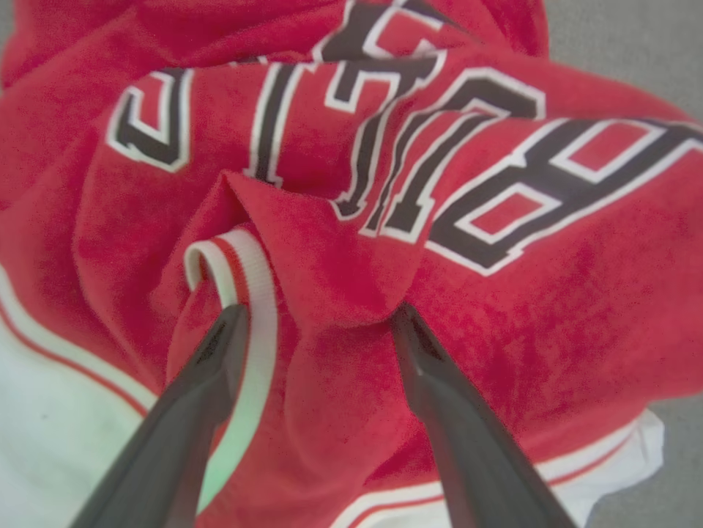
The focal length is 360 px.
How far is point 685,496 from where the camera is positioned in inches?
8.66

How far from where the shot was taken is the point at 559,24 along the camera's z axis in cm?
18.6

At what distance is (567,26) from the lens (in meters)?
0.188

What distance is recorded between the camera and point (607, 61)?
194 millimetres

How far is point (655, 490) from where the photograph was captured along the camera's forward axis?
211 millimetres
